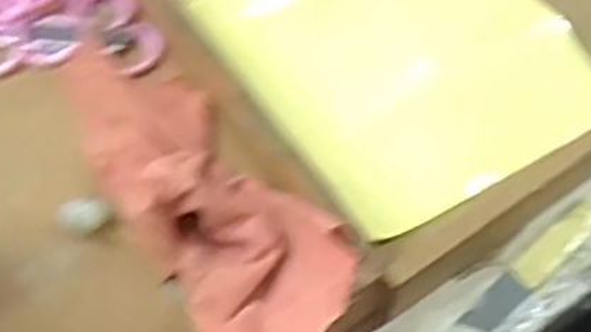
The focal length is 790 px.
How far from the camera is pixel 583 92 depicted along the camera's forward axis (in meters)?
0.488

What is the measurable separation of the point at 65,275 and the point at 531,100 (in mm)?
299

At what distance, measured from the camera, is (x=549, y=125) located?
48.8 centimetres

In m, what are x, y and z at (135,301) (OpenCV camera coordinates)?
(-0.084, 0.072, 0.423)

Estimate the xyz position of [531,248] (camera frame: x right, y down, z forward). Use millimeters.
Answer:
(134, 47, 440)

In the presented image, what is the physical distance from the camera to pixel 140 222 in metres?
0.442

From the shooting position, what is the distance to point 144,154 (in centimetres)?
46.5

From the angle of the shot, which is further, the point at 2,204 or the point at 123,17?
the point at 123,17

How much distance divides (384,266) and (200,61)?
0.186 m

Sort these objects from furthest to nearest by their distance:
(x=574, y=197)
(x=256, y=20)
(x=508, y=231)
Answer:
1. (x=256, y=20)
2. (x=574, y=197)
3. (x=508, y=231)

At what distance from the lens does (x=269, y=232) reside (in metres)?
0.414

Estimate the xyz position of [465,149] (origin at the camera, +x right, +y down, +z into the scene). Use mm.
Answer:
(108, -10, 496)

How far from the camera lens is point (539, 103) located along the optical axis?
0.494m

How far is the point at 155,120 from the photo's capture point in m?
0.476

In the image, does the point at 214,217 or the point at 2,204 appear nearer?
the point at 214,217

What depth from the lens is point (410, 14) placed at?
0.508 meters

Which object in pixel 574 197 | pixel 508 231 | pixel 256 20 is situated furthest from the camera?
pixel 256 20

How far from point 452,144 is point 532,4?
109 mm

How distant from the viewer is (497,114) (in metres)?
0.499

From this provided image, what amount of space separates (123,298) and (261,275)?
0.084 m

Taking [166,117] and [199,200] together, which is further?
[166,117]

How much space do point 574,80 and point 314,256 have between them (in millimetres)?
216

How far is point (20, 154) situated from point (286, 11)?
182mm
